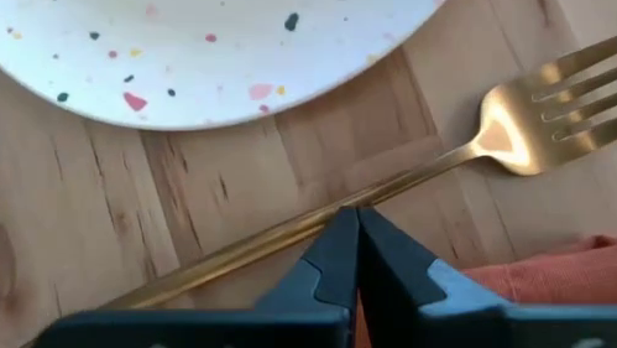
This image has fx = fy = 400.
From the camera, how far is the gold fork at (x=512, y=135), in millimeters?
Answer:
Approx. 110 mm.
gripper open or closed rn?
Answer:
Closed, or nearly so
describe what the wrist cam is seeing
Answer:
A gold fork lies diagonally across a light wood surface, with part of a white plate with colorful speckles at the top. A reddish-orange cloth is at the lower right. The dark gripper fingers come in from the bottom of the frame, by the fork's handle.
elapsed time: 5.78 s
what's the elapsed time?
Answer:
The elapsed time is 5.78 s.
